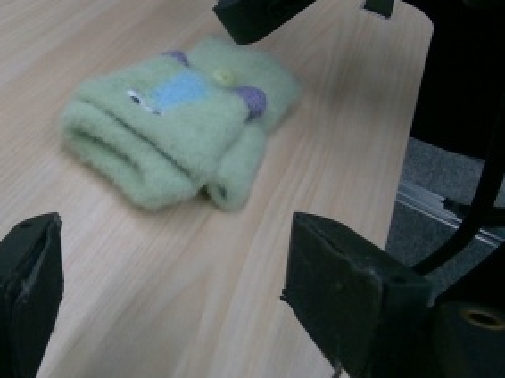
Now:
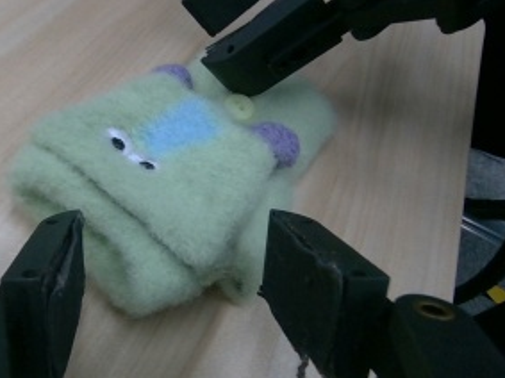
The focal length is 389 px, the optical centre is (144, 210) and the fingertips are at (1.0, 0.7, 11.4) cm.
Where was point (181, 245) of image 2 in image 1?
[180, 155]
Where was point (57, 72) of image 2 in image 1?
[89, 62]
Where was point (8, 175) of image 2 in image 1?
[59, 121]
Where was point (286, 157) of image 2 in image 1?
[256, 108]
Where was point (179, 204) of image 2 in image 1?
[178, 131]
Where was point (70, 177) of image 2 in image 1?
[103, 117]
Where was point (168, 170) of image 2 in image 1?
[170, 116]
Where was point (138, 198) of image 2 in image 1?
[150, 127]
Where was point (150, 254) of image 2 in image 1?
[159, 163]
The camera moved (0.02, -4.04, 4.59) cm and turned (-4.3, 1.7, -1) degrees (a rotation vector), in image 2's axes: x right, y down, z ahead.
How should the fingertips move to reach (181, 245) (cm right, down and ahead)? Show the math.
Same point in image 1: (180, 155)
Lens distortion: small
Corrected for the turn = (180, 155) rotated by (4.3, -1.7, 1) degrees = (170, 126)
Disparity in y = 126 - 245 = -119 px
Pixels from centre = 126 - 210 = -84 px
Depth = (focal length * move down - pixels from centre * move ahead) / disparity = (389 * (-4.04) - (-84) * 4.59) / (-119) = (-1571.56 - (-385.56)) / (-119) = -1186 / (-119) = 10.0 cm
Right of the camera = (x - centre x) * depth / focal length = (181 - 144) * 10.0 / 389 = 1.0 cm
Down from the camera = (y - centre y) * depth / focal length = (245 - 210) * 10.0 / 389 = 0.9 cm
Offset = (right, down, depth) - fingertips = (1.0, 0.9, 10.0) - (1.0, 0.7, 11.4) = (0.0, 0.2, -1.4) cm
Is that point where the fingertips would close? yes
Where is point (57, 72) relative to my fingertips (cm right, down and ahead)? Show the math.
Same point in image 1: (89, 62)
Lens distortion: small
Corrected for the turn = (89, 62) rotated by (4.3, -1.7, 1) degrees = (78, 26)
Disparity in y = 26 - 72 = -46 px
Pixels from centre = 26 - 210 = -184 px
Depth = (focal length * move down - pixels from centre * move ahead) / disparity = (389 * (-4.04) - (-184) * 4.59) / (-46) = (-1571.56 - (-844.56)) / (-46) = -727 / (-46) = 15.8 cm
Right of the camera = (x - centre x) * depth / focal length = (57 - 144) * 15.8 / 389 = -3.5 cm
Down from the camera = (y - centre y) * depth / focal length = (72 - 210) * 15.8 / 389 = -5.6 cm
Offset = (right, down, depth) - fingertips = (-3.5, -5.6, 15.8) - (1.0, 0.7, 11.4) = (-4.5, -6.3, 4.4) cm
Is that point where the fingertips would close? no
